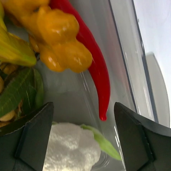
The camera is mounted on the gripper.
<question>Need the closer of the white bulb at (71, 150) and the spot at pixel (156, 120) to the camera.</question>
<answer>the white bulb at (71, 150)</answer>
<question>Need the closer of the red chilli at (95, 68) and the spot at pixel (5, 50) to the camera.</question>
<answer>the spot at pixel (5, 50)</answer>
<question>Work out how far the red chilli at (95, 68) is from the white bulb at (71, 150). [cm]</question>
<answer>9.9 cm</answer>
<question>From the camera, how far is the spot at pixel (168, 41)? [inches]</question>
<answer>7.9 in</answer>
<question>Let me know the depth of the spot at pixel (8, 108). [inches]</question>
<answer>5.4 in</answer>
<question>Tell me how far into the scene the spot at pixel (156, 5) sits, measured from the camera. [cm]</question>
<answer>18.7 cm</answer>
